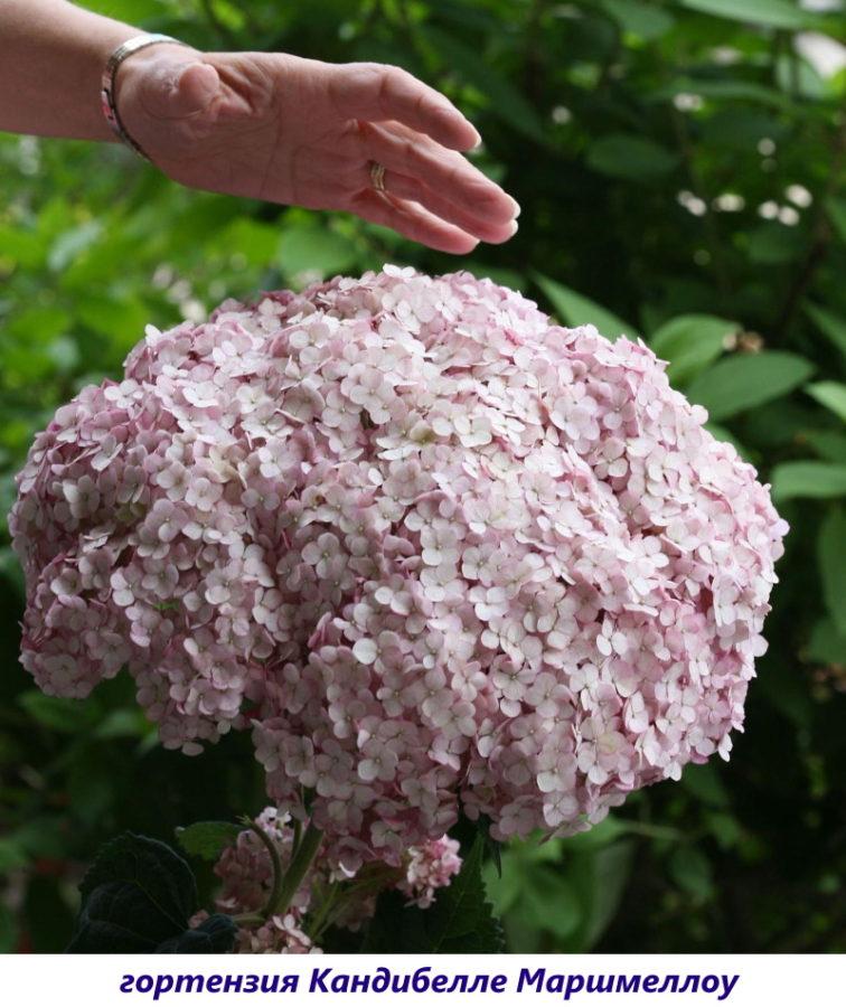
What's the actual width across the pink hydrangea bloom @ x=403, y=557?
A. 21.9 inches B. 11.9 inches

B. 11.9 inches

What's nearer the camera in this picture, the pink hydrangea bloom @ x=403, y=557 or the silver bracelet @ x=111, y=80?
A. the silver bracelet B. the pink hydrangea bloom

B. the pink hydrangea bloom

